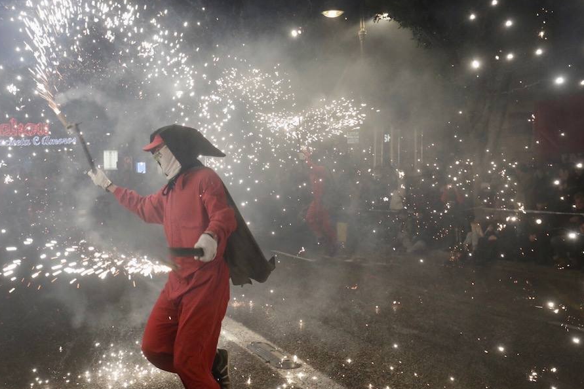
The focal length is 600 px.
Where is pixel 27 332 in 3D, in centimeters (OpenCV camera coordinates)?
(-290, 151, 644)

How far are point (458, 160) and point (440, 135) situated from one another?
2452mm

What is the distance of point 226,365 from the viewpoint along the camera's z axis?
4.07 m

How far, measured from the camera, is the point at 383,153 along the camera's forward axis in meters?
24.0

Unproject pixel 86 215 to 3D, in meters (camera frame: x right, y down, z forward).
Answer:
(-6.39, 0.64, 18.35)

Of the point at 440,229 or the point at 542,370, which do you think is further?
the point at 440,229

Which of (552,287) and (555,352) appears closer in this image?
(555,352)

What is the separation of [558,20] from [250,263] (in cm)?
1227

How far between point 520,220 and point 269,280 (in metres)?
5.26

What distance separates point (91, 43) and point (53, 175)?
11848 millimetres

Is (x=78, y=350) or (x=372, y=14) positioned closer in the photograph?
(x=78, y=350)

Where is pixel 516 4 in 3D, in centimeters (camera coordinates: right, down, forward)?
(467, -395, 1292)

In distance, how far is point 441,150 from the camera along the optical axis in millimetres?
21446

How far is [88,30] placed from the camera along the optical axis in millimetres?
29553

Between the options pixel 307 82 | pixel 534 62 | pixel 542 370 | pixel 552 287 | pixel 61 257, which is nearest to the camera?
pixel 542 370

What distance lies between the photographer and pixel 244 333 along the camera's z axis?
6.34 m

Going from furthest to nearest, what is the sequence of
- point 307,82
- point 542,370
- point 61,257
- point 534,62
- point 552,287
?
point 307,82, point 534,62, point 61,257, point 552,287, point 542,370

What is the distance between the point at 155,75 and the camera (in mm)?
30509

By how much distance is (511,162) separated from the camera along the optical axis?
1829cm

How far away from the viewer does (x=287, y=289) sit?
353 inches

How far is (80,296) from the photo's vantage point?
27.5 ft

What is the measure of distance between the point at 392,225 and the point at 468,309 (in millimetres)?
6496

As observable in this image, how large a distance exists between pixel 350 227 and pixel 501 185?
3.65 meters
